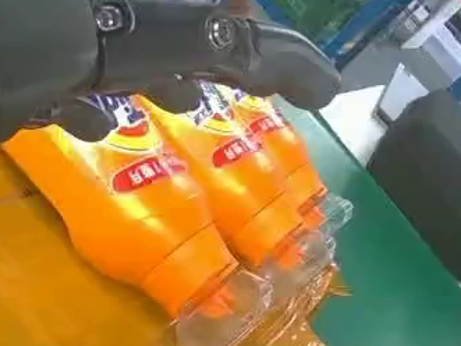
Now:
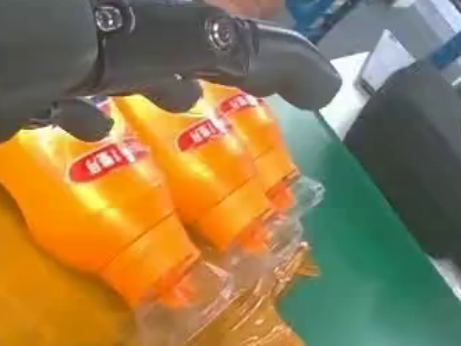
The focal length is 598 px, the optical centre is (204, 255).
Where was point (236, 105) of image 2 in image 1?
[264, 126]
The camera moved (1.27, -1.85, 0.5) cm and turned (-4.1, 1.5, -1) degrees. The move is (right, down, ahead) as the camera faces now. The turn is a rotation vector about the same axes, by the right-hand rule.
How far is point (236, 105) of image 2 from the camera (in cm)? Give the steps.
In image 1: (264, 126)
Lens distortion: small
Without the rotation = (264, 126) rotated by (4.1, -1.5, 1) degrees = (252, 82)
Disparity in y = 82 − 105 = -23 px
Pixels from centre = 82 − 255 = -173 px
Depth = (focal length × move down − pixels from centre × move ahead) ÷ disparity = (598 × (-1.85) − (-173) × 0.5) ÷ (-23) = (-1106.3 − (-86.5)) ÷ (-23) = -1019.8 ÷ (-23) = 44.3 cm
